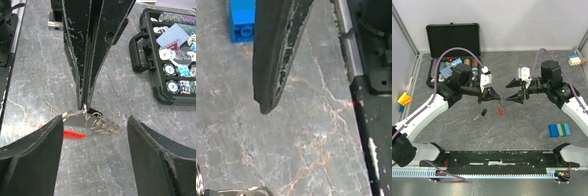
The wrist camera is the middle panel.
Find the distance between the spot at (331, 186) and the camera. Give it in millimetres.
426
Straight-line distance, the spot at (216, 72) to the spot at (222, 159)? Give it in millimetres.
106
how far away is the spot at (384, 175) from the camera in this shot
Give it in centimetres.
44.3
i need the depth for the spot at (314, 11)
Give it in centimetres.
54.4
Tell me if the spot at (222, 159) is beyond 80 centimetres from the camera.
no
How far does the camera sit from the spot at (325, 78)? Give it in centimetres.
49.3
